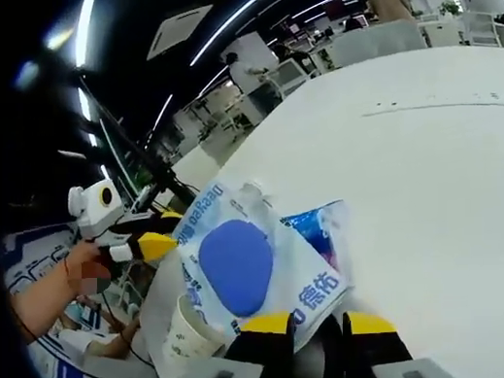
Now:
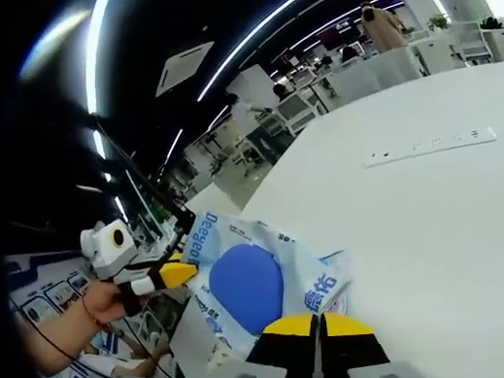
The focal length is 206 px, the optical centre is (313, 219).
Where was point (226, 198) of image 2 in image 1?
[212, 163]
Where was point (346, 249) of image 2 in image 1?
[341, 199]
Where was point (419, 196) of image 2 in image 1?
[434, 144]
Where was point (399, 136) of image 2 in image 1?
[406, 90]
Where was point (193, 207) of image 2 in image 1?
[178, 172]
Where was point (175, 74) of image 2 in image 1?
[169, 37]
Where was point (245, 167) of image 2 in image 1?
[234, 133]
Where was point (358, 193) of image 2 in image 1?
[358, 140]
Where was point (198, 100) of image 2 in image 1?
[191, 65]
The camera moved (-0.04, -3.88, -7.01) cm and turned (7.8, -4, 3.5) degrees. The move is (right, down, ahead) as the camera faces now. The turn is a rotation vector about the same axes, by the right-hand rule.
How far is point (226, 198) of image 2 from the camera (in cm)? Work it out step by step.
Same point in image 1: (212, 163)
Lens distortion: too large to triangulate
Depth by eye ≈ 199.4 cm
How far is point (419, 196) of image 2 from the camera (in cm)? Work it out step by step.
Same point in image 1: (434, 144)
Lens distortion: too large to triangulate
Depth by eye ≈ 28.1 cm
